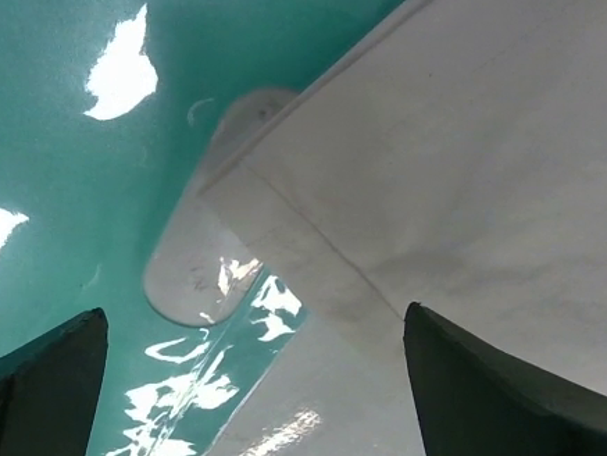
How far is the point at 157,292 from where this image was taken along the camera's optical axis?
0.551 ft

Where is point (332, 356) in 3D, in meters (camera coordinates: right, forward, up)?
(0.009, 0.181, -0.043)

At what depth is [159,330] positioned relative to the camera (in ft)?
0.576

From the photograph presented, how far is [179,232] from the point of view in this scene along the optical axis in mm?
157

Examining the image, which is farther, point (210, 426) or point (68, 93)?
point (210, 426)

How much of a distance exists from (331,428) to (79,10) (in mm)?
158

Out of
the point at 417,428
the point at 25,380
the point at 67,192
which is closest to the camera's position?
the point at 25,380

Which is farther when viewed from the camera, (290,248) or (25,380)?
(290,248)

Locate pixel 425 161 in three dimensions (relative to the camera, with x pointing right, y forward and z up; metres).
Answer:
(0.031, 0.146, 0.017)

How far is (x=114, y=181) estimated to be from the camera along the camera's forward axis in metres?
0.149

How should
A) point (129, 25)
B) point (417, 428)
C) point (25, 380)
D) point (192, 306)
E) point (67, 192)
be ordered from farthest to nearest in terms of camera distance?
point (417, 428) > point (192, 306) > point (67, 192) > point (129, 25) > point (25, 380)

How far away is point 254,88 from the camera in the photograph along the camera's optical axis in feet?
0.448

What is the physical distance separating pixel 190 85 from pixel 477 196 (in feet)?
0.266

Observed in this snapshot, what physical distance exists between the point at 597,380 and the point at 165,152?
0.156 m

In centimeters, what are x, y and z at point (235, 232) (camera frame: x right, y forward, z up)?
(-2.0, 15.7, -0.1)

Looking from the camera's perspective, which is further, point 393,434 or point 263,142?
point 393,434

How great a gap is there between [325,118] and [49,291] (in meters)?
0.103

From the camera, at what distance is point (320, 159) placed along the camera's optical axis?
5.73 inches

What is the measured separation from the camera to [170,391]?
0.190m

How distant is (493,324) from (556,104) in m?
0.069

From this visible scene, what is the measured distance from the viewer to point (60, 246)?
160mm

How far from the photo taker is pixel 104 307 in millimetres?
171

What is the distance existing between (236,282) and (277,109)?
56 mm
